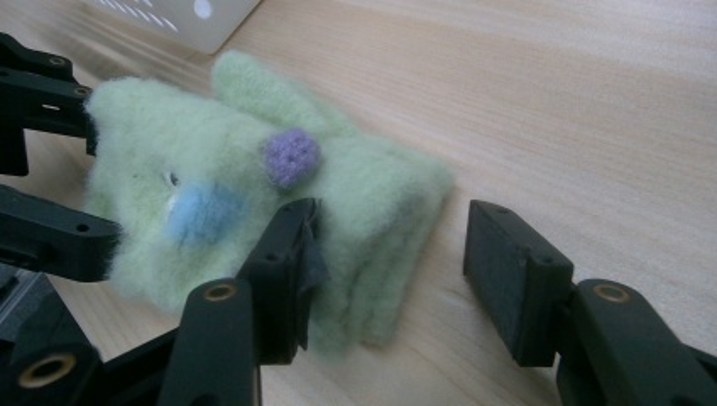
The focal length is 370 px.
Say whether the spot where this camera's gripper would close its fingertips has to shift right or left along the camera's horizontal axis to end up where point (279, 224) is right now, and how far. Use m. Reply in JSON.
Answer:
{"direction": "left", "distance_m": 0.026}

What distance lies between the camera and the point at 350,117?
152 mm

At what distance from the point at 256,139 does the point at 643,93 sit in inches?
4.79

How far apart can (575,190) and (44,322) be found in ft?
1.086

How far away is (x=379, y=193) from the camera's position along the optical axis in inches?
3.67

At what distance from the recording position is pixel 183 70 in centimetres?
20.7

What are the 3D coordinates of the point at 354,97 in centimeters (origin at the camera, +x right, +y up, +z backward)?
(-0.1, 4.5, -15.6)

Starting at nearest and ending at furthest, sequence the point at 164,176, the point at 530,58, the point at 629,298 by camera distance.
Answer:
the point at 629,298 < the point at 164,176 < the point at 530,58

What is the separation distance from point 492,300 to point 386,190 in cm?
3.6

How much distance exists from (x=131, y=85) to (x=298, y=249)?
0.076 m

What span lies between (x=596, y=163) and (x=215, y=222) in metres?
0.114

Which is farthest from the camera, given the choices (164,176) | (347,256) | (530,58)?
(530,58)

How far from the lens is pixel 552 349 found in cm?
6.9

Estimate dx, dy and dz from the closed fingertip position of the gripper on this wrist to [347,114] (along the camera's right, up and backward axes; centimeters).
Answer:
(-1.3, 4.3, -4.0)

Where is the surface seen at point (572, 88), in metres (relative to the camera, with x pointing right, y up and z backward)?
(0.073, 0.039, -0.124)

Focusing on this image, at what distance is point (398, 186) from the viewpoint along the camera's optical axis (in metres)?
0.093

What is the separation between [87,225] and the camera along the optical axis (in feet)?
0.354

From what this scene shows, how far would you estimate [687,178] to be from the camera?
0.333 ft

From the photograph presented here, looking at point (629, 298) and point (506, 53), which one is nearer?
point (629, 298)

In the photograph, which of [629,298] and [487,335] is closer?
[629,298]

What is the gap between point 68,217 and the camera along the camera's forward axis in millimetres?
107

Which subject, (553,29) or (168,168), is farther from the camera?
(553,29)

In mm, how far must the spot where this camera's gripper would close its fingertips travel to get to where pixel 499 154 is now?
46

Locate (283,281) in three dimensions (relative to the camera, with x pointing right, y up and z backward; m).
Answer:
(-0.014, -0.014, -0.067)

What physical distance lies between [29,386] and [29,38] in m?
0.371

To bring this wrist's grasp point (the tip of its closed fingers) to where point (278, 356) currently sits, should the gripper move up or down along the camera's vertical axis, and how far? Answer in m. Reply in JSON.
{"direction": "down", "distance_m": 0.023}

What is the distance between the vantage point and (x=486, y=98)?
5.27 inches
